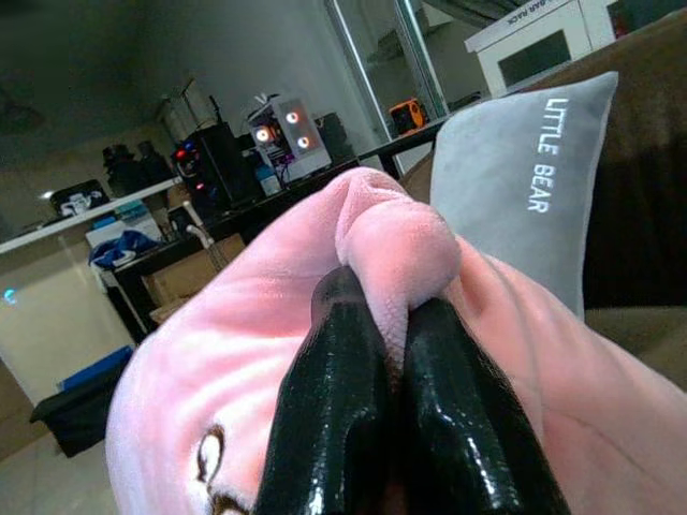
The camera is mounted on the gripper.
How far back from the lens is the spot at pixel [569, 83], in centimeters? 65.4 cm
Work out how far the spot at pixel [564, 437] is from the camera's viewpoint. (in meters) 0.097 m
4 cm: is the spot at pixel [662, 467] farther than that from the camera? yes
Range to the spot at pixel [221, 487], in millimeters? 84 mm
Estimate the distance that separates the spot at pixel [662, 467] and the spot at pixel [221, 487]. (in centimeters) 10.0 cm
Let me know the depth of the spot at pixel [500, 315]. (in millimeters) 108 mm
